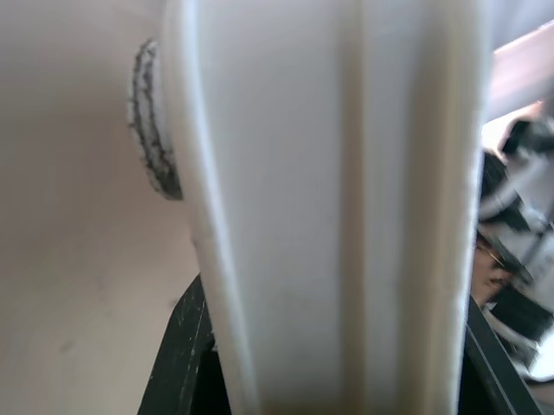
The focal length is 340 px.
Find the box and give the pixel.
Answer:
(338, 207)

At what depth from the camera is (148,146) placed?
2.40 inches

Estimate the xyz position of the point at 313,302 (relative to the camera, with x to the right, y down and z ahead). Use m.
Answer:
(0.006, 0.016, 0.058)

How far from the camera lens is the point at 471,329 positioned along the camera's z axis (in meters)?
0.066

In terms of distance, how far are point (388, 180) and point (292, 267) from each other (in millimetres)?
22

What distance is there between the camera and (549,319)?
1.009 ft

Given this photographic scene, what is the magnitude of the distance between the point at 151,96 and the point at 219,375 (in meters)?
0.051

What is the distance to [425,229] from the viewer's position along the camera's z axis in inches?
2.32

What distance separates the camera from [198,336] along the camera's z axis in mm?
65

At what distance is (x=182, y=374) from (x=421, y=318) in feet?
0.142

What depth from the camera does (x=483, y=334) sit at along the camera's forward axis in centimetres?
6.6

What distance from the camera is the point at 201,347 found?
63 millimetres

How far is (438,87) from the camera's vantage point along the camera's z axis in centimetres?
5.4

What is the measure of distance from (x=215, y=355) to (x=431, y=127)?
0.055 metres

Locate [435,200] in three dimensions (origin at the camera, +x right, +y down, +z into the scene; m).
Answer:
(0.027, -0.001, 0.058)
